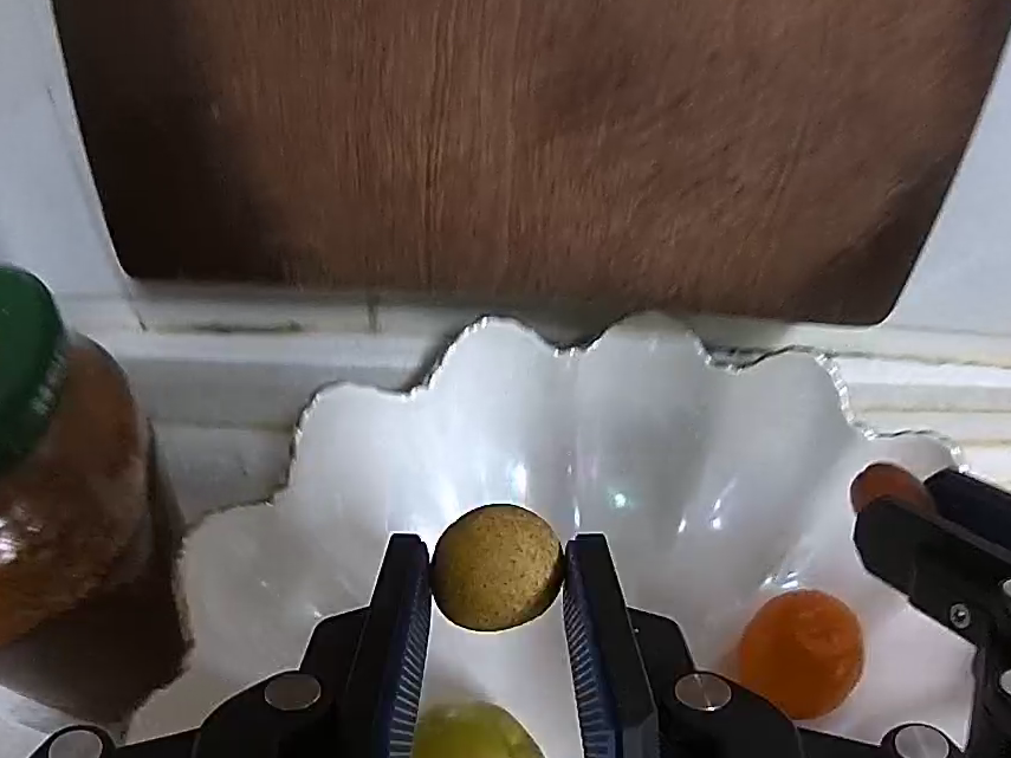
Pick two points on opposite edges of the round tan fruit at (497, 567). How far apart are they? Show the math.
True span ≈ 2.1 cm
Edges: (497, 504), (497, 632)
Span in the image = 632 - 504 = 128 px
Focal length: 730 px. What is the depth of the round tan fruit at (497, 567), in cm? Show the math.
Distance = focal length * true span / span in the image = 730 * 2.1 / 128 = 12.0 cm
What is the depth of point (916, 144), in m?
0.177
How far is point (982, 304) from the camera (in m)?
0.267
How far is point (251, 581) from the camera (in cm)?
20.0
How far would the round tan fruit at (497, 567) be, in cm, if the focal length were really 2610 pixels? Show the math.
Distance = focal length * true span / span in the image = 2610 * 2.1 / 128 = 42.8 cm
